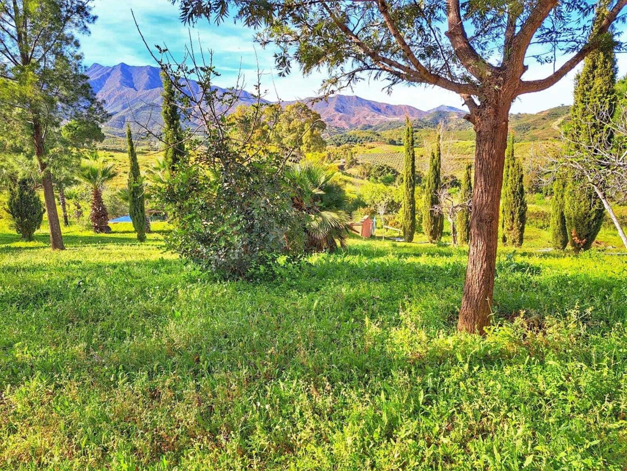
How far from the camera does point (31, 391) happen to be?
9.18 feet

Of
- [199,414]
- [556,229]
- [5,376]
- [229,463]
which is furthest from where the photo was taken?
[556,229]

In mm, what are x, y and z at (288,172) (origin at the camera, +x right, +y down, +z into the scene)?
(-418, -1067, 5879)

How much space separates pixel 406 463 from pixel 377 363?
104 cm

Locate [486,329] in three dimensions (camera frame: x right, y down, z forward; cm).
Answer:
(172, 93, 344)

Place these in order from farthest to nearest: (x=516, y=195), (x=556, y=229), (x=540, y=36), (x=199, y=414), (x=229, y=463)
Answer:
1. (x=516, y=195)
2. (x=556, y=229)
3. (x=540, y=36)
4. (x=199, y=414)
5. (x=229, y=463)

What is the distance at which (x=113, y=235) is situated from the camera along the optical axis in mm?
20219

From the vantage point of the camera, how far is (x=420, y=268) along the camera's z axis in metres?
6.54

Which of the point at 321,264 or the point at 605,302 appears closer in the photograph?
the point at 605,302

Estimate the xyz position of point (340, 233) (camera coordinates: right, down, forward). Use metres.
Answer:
(0.72, -0.05, 9.12)

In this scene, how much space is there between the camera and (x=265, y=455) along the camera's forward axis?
7.22 ft

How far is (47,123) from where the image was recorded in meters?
11.6

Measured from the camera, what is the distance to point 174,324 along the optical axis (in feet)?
13.3

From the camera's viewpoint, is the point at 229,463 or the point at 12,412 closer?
the point at 229,463

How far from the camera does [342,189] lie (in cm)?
941

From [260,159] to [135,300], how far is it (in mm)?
2917

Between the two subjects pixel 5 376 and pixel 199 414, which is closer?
pixel 199 414

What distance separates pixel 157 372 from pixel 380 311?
2516mm

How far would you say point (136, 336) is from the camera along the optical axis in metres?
3.79

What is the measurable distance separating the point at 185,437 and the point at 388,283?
3.75 metres

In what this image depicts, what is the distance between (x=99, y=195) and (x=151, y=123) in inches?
764

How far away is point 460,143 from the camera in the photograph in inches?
1978

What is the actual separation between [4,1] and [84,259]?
8.87 metres
